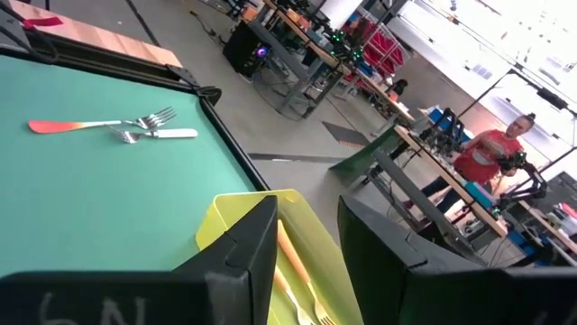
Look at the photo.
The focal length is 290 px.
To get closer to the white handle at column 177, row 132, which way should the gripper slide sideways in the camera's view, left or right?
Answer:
left
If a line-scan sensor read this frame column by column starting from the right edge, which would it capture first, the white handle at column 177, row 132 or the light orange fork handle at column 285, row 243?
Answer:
the light orange fork handle
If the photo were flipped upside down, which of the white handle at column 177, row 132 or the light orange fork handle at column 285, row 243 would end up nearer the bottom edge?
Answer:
the white handle
